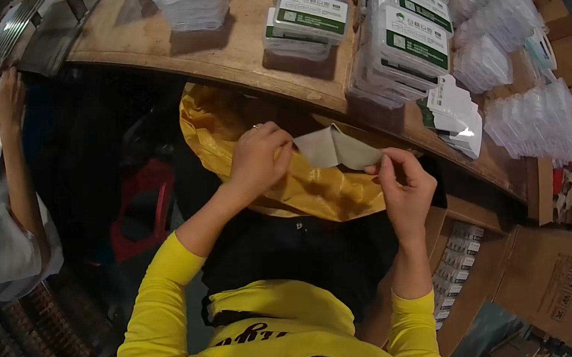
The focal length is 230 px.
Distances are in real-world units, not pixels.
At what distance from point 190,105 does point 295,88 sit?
6.92 inches

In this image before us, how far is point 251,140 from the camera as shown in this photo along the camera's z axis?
27.8cm

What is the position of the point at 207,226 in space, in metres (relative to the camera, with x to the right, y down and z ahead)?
(-0.101, 0.061, 0.278)

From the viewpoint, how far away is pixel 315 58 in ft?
0.884

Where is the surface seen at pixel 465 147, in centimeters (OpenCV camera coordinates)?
(30.7, -5.3, 30.2)

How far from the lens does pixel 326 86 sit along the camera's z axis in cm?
29.3

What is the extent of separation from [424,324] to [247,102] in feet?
2.066

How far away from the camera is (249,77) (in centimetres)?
28.0

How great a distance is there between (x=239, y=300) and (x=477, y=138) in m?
0.516

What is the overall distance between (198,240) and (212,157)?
0.157 metres

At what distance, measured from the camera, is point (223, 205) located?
11.02 inches

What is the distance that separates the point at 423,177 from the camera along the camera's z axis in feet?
0.690

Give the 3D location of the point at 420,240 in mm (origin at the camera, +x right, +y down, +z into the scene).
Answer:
(162, 75, 236)

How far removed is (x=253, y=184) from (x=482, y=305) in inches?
33.56

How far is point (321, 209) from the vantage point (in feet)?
1.459

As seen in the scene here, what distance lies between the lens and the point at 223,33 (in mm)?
269

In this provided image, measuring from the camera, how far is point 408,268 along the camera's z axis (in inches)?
9.90
